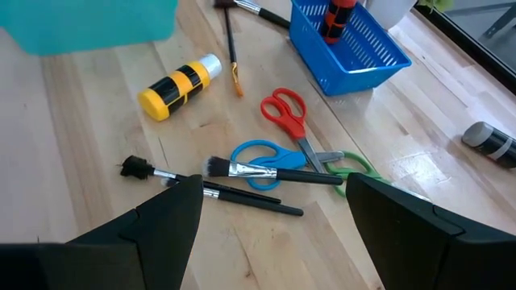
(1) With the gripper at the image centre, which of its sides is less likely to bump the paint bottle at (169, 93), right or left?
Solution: right
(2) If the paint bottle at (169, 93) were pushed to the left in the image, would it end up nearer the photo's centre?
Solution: no
